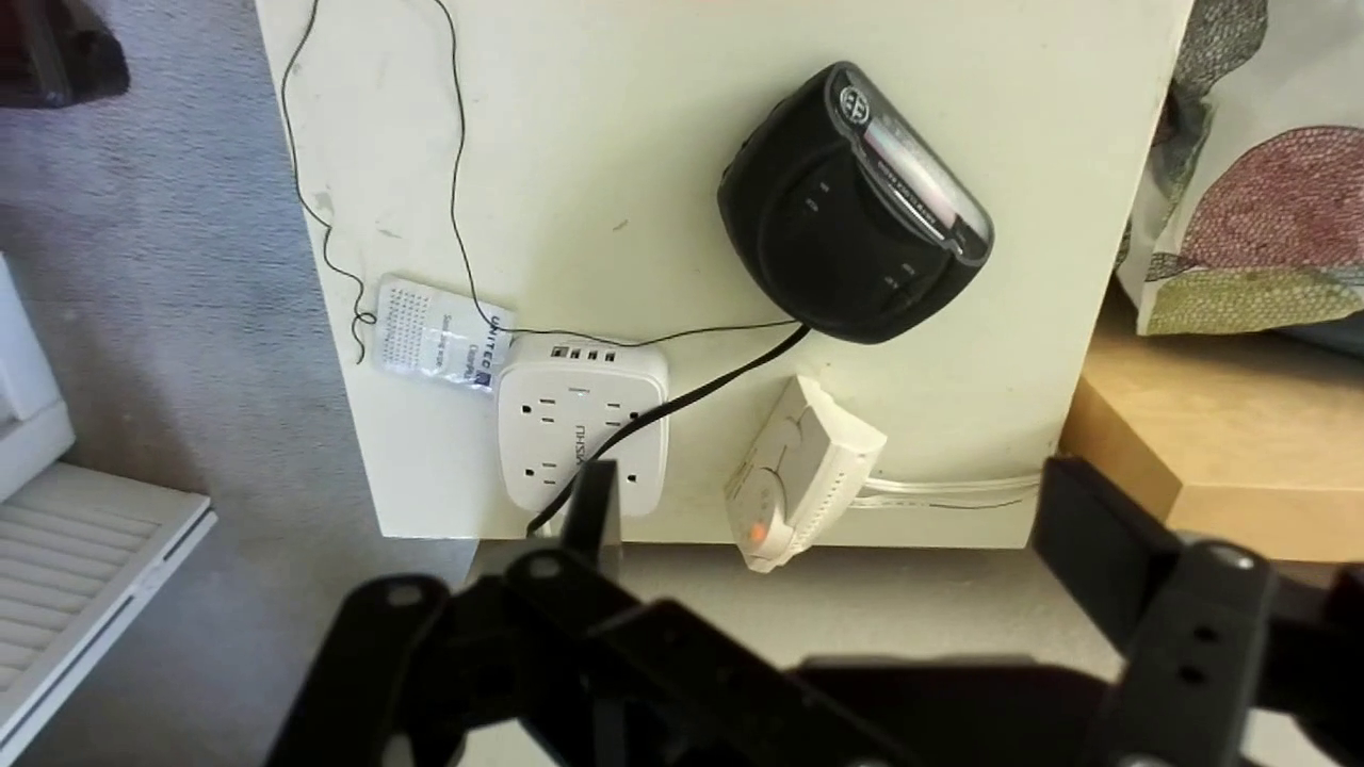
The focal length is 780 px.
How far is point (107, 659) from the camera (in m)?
1.66
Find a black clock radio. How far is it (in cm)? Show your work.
Position in the image: (843, 244)
Opposite edges: (762, 123), (931, 315)
Size in pixels = √((931 − 762)² + (315 − 123)²) = 256 px
True size ≈ 13.4 cm
Depth = focal length × true size ÷ size in pixels = 780 × 13.4 ÷ 256 = 40.8 cm
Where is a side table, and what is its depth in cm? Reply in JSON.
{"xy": [597, 139], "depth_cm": 41.3}
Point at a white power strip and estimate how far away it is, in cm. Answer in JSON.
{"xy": [581, 427], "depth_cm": 45.6}
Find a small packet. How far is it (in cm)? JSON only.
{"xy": [441, 332], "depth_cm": 46.8}
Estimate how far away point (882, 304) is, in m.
0.41
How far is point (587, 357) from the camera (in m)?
0.45
